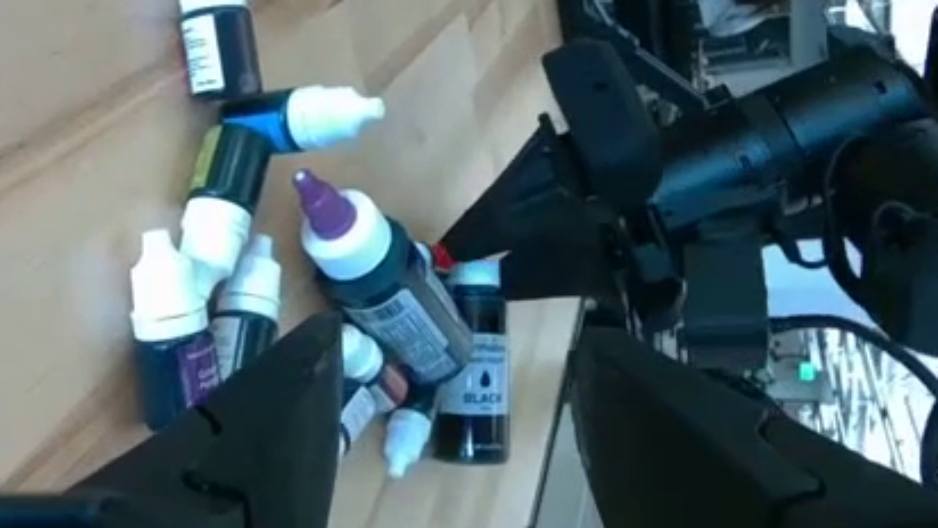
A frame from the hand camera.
Q: Starting at the small dark food coloring bottle near (472, 422) in the picture, which direction, left or right, leads horizontally to the white cap near (169, 306)?
A: left
Q: With +z pointing forward from the camera, does the white cap near (169, 306) have the lesser z coordinate compared with the small dark food coloring bottle near (472, 422)?
A: yes
Q: Would a camera move just long enough to touch the white cap near (169, 306) be too short to touch the small dark food coloring bottle near (472, 422)?
A: yes
Q: Suppose another picture is butted against this photo's right edge. Is the white cap near (169, 306) nearer that shared border than the opposite edge?
A: no
